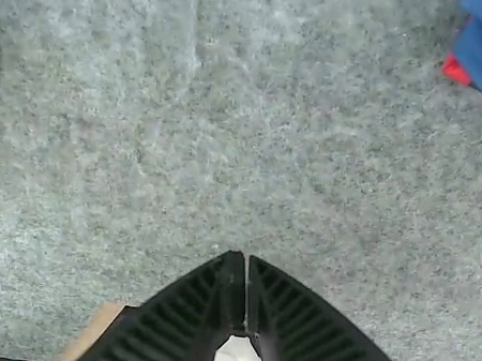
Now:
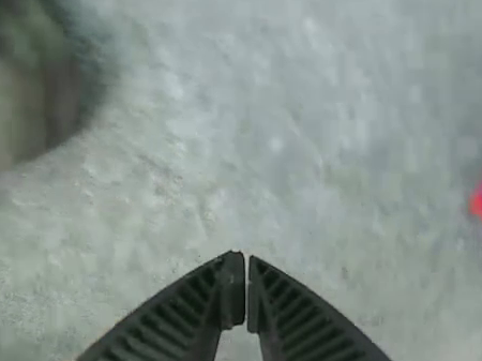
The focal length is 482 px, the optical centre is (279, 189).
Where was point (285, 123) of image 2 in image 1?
[194, 34]
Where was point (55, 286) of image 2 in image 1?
[32, 268]
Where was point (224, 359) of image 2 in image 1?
hidden
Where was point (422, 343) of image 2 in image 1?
[435, 249]
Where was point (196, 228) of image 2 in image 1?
[144, 178]
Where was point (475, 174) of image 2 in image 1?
[441, 34]
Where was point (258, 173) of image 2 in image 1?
[186, 100]
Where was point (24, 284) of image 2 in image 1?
[4, 272]
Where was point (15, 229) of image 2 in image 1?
out of view
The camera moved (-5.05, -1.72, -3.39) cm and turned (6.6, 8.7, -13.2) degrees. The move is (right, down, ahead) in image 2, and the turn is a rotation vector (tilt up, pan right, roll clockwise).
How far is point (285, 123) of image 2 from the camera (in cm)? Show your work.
Same point in image 1: (194, 34)
Lens distortion: small
Without the rotation = (194, 34) rotated by (-6.6, -8.7, 13.2) degrees = (153, 65)
Parallax in x = 153 - 285 = -132 px
Pixels from centre = 153 - 279 = -126 px
Depth = (focal length × move right - pixels from centre × move ahead) / parallax = (482 × (-5.05) - (-126) × (-3.39)) / (-132) = (-2434.1 - 427.14) / (-132) = -2861.24 / (-132) = 21.7 cm
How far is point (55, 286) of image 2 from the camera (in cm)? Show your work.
Same point in image 1: (32, 268)
Lens distortion: small
Without the rotation = (32, 268) rotated by (-6.6, -8.7, 13.2) degrees = (-95, 261)
Parallax in x = -95 - 55 = -150 px
Pixels from centre = -95 - 279 = -374 px
Depth = (focal length × move right - pixels from centre × move ahead) / parallax = (482 × (-5.05) - (-374) × (-3.39)) / (-150) = (-2434.1 - 1267.86) / (-150) = -3701.96 / (-150) = 24.7 cm
